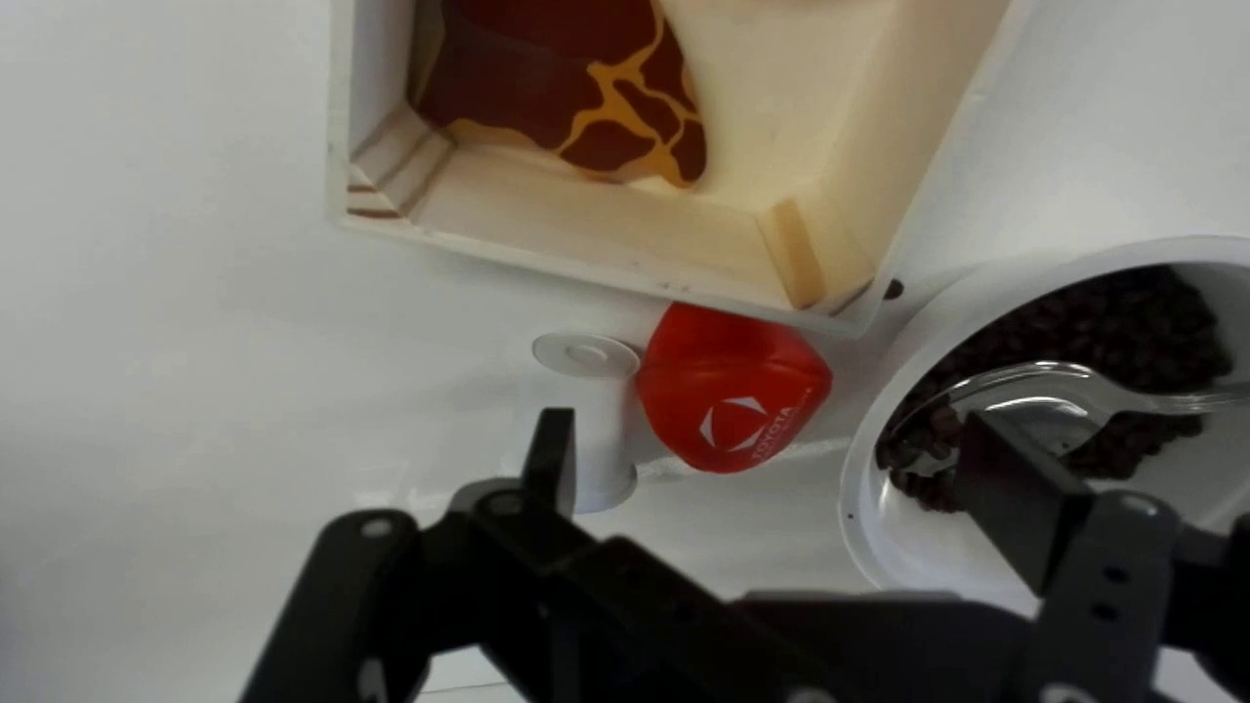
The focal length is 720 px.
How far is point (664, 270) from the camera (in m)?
0.18
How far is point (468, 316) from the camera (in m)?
0.24
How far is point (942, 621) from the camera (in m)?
0.09
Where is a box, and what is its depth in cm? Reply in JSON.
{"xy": [591, 209], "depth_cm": 19.8}
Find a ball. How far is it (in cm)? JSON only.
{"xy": [729, 391], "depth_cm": 21.1}
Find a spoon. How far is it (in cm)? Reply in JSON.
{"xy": [1083, 391], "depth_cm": 24.2}
